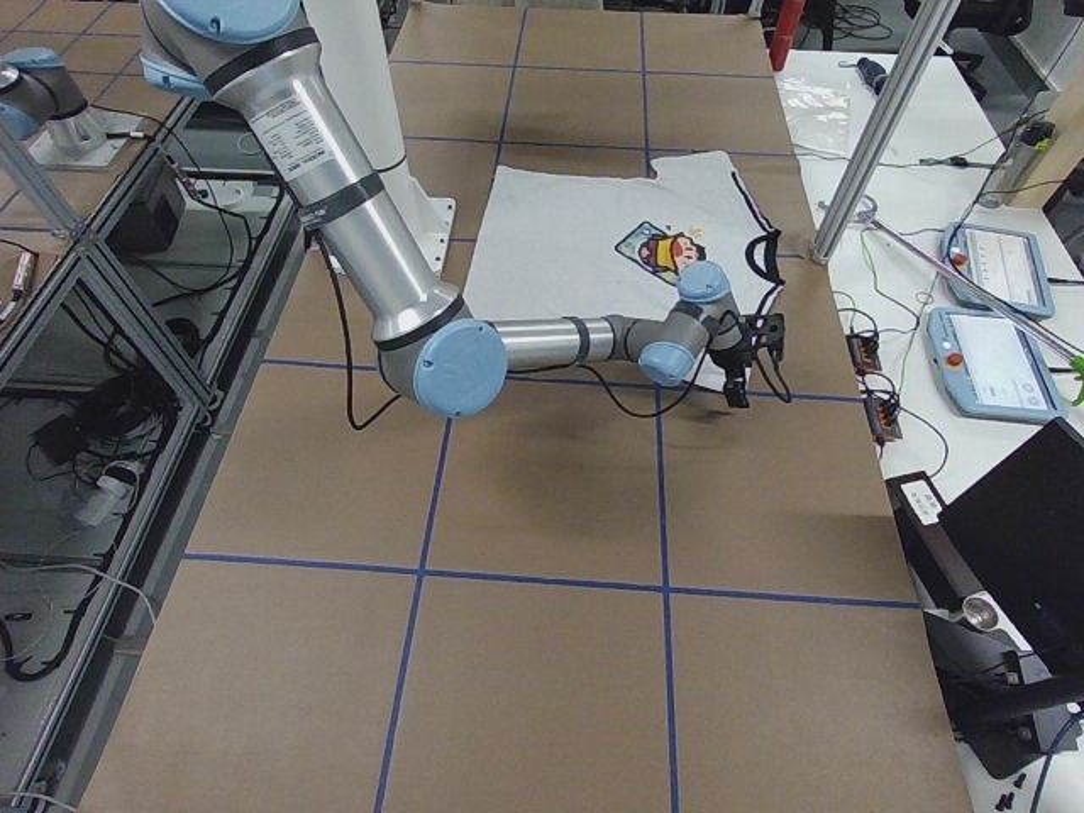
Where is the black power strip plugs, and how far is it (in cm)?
(883, 412), 128.7 cm
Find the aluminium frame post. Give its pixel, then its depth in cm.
(930, 29), 101.3 cm
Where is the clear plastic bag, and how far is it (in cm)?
(824, 116), 196.7 cm
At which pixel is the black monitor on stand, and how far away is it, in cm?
(1006, 658), 99.2 cm
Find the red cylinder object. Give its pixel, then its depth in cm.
(786, 27), 201.6 cm
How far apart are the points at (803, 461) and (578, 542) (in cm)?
44.7
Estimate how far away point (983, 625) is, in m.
1.052
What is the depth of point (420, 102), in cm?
183.9
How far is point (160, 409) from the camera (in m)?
2.054
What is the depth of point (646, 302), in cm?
136.8
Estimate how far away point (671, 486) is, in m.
1.116
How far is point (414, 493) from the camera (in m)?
1.107
